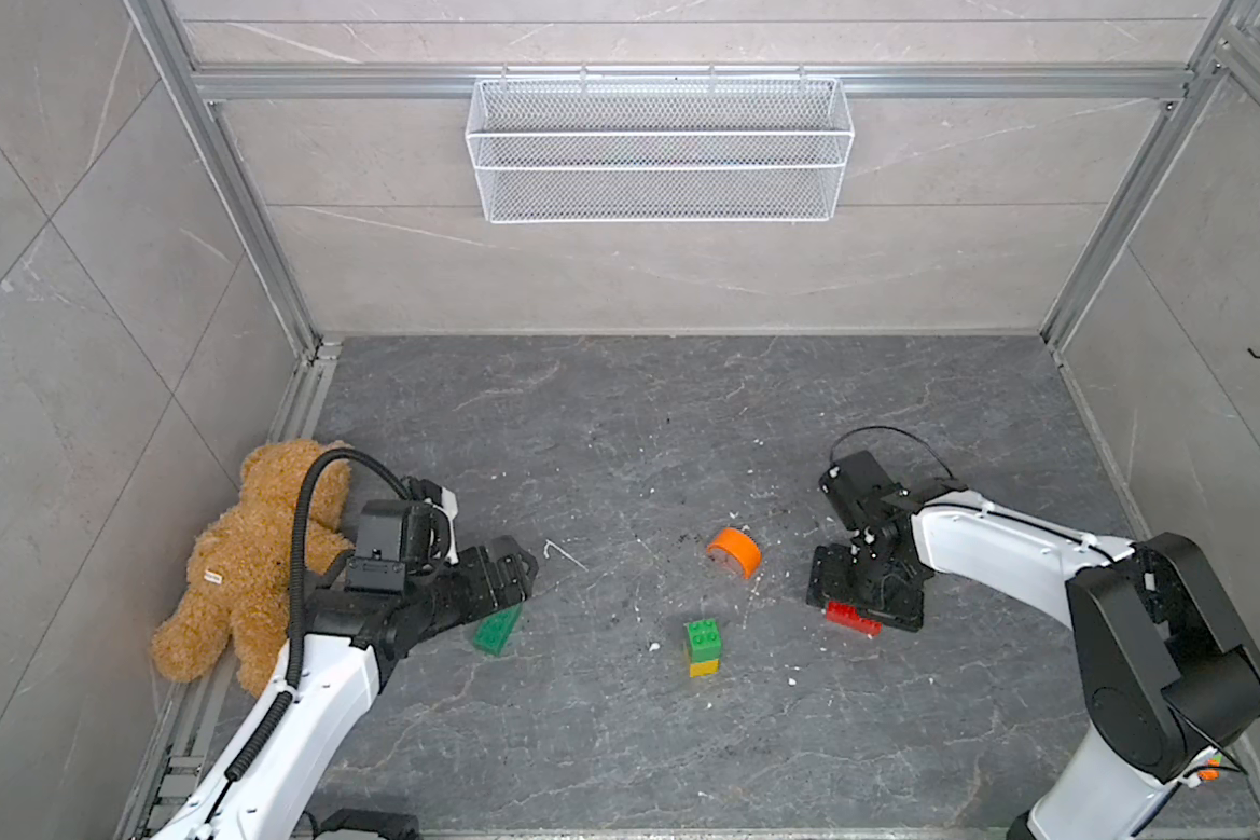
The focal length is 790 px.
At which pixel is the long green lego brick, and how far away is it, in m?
(493, 633), 0.908 m
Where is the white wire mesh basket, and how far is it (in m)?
(537, 163), 0.955 m
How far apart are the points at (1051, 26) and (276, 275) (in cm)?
106.3
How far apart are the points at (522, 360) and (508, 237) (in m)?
0.189
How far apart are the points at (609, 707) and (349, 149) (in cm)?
76.4
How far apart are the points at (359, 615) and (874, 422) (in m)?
0.783
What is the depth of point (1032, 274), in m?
1.187
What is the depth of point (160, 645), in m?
0.891
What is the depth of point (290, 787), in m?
0.474
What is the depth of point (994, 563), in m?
0.603
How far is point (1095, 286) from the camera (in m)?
1.169
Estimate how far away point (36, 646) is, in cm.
73.7
